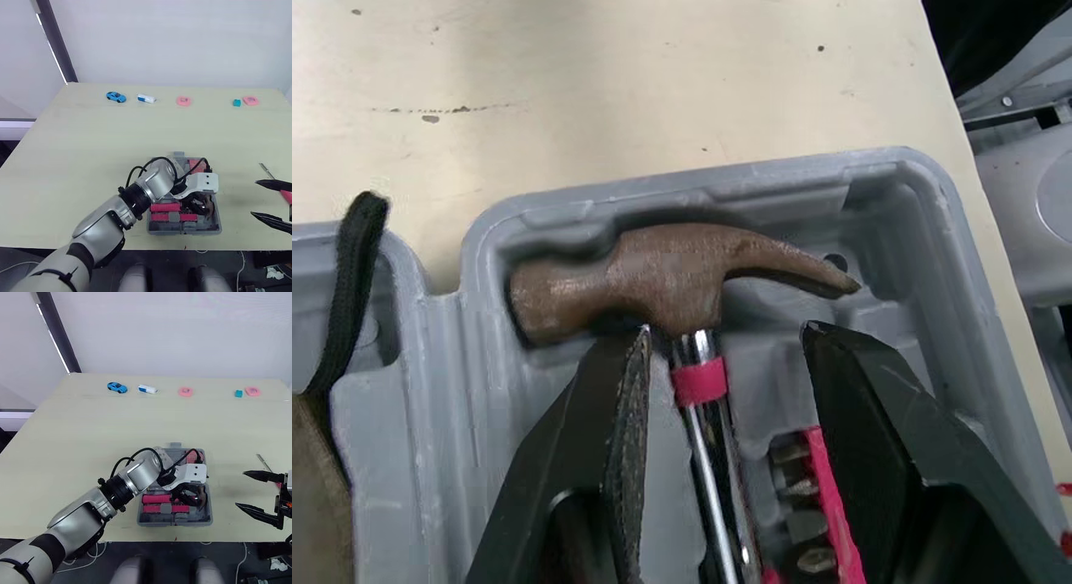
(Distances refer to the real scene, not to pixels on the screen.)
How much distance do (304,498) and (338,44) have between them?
0.112 meters

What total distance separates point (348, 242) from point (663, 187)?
0.212 feet

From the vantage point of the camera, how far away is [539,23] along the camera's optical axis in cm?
13.3

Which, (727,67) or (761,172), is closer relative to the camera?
(761,172)

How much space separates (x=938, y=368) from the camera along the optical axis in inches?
4.49

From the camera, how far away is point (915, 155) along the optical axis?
0.371 ft

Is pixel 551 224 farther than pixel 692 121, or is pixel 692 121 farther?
pixel 692 121

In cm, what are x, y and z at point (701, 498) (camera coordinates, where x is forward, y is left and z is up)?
(9.9, -0.3, -4.2)

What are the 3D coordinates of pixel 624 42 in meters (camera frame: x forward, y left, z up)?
(0.135, 0.017, 0.073)

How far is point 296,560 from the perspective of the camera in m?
0.085

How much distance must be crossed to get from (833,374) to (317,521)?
0.098 metres

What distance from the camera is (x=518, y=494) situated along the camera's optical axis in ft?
0.194

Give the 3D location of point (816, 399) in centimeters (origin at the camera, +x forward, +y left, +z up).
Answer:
(9.9, -2.7, -2.2)

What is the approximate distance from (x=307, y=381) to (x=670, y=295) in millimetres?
77

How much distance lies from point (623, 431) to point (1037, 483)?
9.4cm

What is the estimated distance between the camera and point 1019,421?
0.341ft

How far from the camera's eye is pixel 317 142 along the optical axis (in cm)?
11.7

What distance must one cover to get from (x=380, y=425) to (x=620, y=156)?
0.083m

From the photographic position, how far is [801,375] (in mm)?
107

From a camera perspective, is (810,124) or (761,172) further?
(810,124)

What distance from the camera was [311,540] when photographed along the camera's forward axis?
3.40 inches
